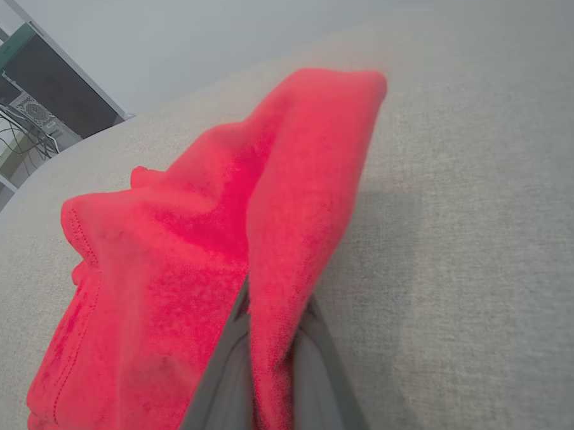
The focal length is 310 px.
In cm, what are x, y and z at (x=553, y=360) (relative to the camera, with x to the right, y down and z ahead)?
(8.9, 4.9, 10.2)

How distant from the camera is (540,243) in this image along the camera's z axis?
0.124 m

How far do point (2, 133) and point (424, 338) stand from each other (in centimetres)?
236.3

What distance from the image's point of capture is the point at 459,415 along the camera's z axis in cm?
10.3

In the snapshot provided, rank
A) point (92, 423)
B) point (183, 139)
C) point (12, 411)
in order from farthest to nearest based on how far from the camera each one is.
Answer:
1. point (183, 139)
2. point (12, 411)
3. point (92, 423)

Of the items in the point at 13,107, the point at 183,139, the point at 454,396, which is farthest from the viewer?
the point at 13,107

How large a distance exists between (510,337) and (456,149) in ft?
0.312

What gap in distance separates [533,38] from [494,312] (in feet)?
0.571

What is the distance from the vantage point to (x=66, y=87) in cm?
143.4

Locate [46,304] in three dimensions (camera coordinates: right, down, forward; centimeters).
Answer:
(-21.5, 8.0, 25.9)

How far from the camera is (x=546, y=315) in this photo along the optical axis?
110 millimetres

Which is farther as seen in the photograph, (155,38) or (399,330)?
(155,38)

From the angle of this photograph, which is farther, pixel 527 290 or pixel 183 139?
pixel 183 139

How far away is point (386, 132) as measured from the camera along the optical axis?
0.639 ft

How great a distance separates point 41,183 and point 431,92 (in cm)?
54.5

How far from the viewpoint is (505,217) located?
0.444 feet

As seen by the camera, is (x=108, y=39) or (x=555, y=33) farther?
(x=108, y=39)

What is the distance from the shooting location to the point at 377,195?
0.554 feet

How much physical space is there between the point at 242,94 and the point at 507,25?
21.7cm

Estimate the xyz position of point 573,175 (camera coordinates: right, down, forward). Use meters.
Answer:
(0.119, -0.016, 0.134)

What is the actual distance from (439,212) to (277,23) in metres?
0.594

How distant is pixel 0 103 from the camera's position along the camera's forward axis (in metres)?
1.096

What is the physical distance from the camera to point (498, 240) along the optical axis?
0.131 metres
